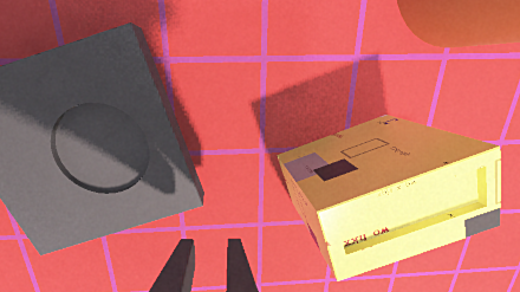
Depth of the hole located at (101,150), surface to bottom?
0.4cm.
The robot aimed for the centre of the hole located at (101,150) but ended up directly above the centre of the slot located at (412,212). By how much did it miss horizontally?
12.5cm.
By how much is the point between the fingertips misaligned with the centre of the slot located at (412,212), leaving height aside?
7.5cm.
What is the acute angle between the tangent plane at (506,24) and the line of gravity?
0 degrees.
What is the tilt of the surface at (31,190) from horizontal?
0 degrees.
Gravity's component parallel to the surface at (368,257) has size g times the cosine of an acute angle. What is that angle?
90 degrees.
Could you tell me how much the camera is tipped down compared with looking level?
72 degrees.
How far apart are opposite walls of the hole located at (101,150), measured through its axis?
4.5cm.
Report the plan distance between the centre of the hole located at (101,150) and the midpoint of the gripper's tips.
6.1cm.
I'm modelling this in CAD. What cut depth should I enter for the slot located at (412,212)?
0.4cm.
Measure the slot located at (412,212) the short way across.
1.7cm.
